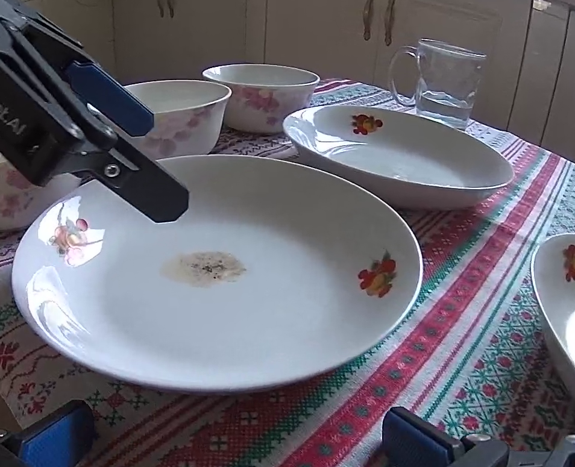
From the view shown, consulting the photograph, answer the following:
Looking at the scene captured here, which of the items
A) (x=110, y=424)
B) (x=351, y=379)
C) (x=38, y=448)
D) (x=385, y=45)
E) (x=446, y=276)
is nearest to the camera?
(x=38, y=448)

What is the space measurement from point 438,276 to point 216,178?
140mm

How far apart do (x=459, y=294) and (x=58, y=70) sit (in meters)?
0.244

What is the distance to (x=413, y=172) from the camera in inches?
14.24

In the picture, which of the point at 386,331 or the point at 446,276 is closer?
the point at 386,331

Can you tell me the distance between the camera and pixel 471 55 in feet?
1.392

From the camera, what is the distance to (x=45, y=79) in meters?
0.122

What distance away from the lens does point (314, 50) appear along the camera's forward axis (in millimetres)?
1198

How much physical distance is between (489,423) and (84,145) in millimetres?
178

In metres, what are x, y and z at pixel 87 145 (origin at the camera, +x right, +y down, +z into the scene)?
(-0.062, -0.029, 0.130)

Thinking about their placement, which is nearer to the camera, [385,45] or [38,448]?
[38,448]

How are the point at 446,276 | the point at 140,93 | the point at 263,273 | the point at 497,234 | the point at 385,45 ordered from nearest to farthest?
the point at 263,273
the point at 446,276
the point at 497,234
the point at 140,93
the point at 385,45

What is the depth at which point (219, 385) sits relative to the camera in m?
0.120

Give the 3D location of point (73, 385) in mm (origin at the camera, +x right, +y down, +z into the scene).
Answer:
(-82, 57, 151)

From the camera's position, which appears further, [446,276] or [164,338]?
[446,276]

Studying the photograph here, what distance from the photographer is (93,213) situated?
0.227m

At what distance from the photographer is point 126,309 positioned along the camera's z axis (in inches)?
7.46

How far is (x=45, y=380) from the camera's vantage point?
151mm

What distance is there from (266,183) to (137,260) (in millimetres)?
90

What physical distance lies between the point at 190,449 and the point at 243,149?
279mm

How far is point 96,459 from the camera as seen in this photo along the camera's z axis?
4.91 inches

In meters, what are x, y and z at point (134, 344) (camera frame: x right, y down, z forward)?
(-0.062, 0.044, 0.169)

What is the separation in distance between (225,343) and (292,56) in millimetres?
1216
